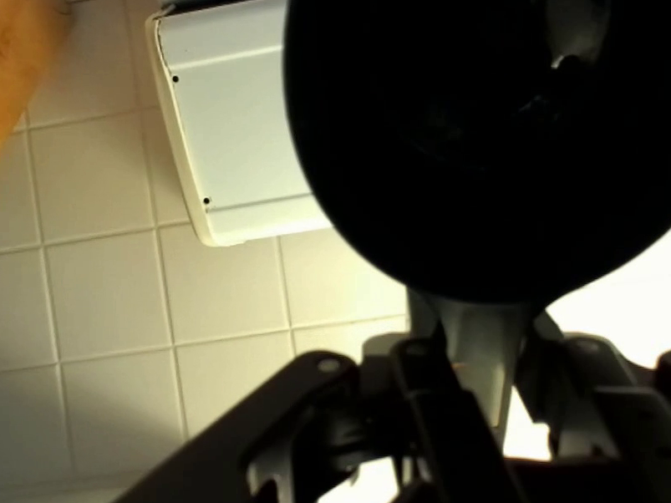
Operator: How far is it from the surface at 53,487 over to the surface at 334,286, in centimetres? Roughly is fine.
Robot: 34 centimetres.
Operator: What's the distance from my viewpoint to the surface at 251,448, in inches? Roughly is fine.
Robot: 4 inches.
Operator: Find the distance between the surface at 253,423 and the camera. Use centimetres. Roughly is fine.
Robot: 10 centimetres.
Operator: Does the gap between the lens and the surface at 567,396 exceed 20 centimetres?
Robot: No.
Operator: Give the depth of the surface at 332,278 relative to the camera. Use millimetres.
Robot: 567 millimetres.
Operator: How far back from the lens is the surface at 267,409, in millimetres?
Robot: 106 millimetres.
